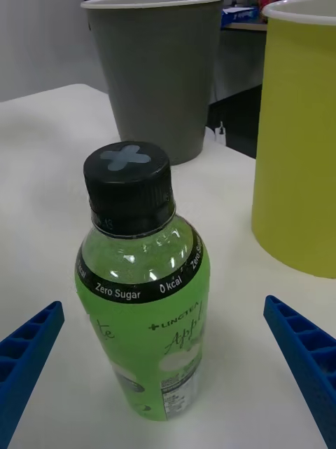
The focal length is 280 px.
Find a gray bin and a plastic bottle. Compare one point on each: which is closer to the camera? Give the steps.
Gray bin: pixel (157, 77), depth ≈ 37.7 cm
Plastic bottle: pixel (140, 280), depth ≈ 10.3 cm
Depths: 10.3 < 37.7
Closer: plastic bottle
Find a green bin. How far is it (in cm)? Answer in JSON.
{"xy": [297, 140], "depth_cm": 22.3}
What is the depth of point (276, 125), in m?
0.240
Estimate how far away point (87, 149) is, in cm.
55.3
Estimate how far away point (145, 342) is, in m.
0.116
